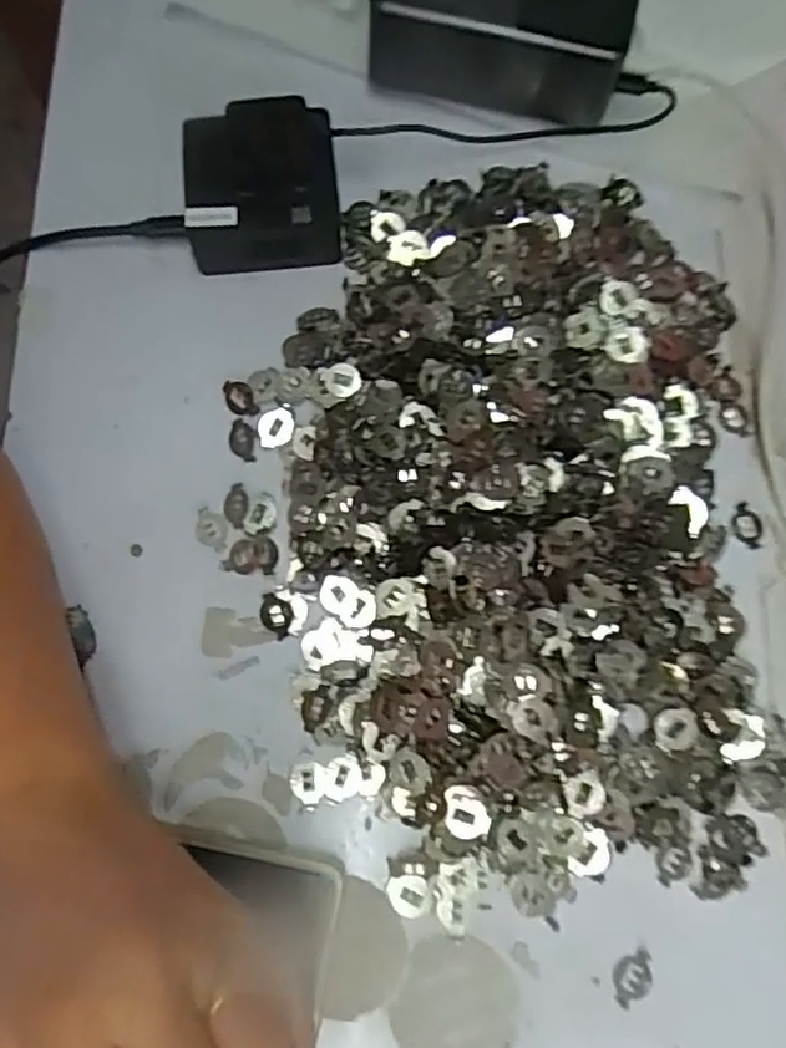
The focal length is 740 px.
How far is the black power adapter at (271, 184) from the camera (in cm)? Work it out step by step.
Endpoints: (261, 97), (261, 272)
Physical span ≈ 8.9 cm
Span in the image = 272 - 97 = 175 px
Distance = focal length · physical span / span in the image = 740 · 8.9 / 175 = 37.6 cm
